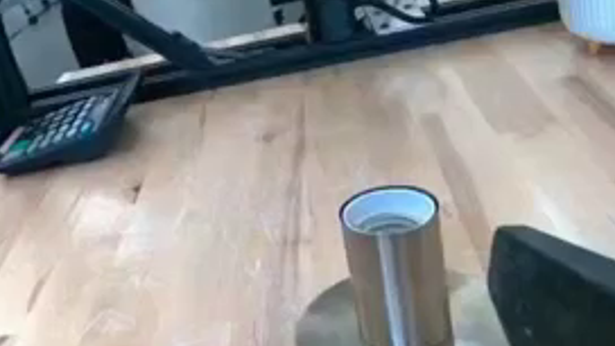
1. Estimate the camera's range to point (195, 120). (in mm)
689 millimeters.
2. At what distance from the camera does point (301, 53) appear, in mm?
758 millimeters.
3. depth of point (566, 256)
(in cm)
9.9 centimeters.
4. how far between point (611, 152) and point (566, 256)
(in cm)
42.1 centimeters.
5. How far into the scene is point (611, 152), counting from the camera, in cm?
49.1 centimeters.
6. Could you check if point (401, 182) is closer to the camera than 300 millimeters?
Nope.
